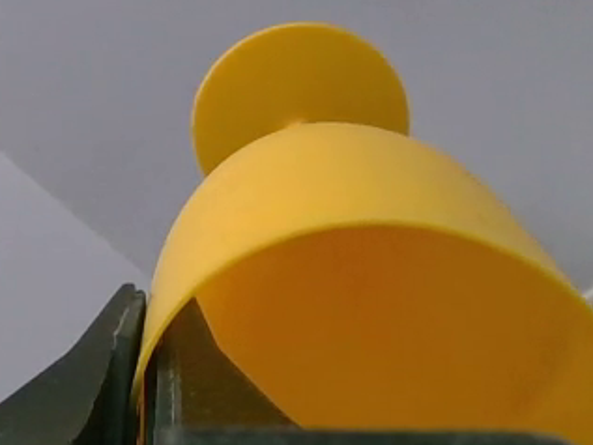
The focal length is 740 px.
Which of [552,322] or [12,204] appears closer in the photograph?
[552,322]

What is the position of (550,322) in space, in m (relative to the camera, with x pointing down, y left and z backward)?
(0.018, -0.044, -0.137)

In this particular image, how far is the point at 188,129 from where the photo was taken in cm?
68.1

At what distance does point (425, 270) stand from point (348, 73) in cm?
9.9

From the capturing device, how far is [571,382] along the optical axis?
0.436 ft

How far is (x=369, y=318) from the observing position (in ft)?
0.546

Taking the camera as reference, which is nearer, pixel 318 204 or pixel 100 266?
pixel 318 204

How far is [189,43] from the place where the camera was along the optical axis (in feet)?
2.101

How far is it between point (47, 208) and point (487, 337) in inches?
23.39

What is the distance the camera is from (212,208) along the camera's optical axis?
122mm

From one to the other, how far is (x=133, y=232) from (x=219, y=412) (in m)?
0.668

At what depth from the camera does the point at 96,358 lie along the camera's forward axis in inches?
3.93

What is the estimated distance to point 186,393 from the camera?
8.9 centimetres

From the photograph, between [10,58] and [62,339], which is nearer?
[62,339]

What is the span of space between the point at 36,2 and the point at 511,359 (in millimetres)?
579

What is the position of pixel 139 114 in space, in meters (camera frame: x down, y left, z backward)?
(-0.100, 0.146, -0.670)

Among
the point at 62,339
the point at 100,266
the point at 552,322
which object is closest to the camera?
the point at 552,322

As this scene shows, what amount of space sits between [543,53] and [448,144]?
0.366 feet

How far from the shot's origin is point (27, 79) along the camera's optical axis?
64.5 cm

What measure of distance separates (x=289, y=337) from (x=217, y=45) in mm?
515

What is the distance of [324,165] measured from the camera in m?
0.121

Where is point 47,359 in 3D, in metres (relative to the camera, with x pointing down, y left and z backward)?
(0.107, 0.192, -0.549)

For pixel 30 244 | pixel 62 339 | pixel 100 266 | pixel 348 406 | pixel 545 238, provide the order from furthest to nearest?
pixel 545 238, pixel 100 266, pixel 30 244, pixel 62 339, pixel 348 406
